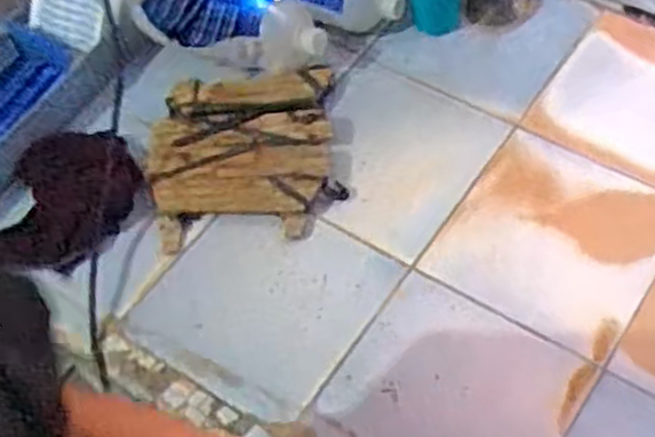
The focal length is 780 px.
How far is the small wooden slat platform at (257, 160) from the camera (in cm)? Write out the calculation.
Edge pixels: (142, 172), (333, 149)
Real size ~ 19.6 cm
Apparent size = sqrt((333 - 142)**2 + (172 - 149)**2) = 192 px
Depth = focal length * real size / apparent size = 780 * 19.6 / 192 = 79.6 cm
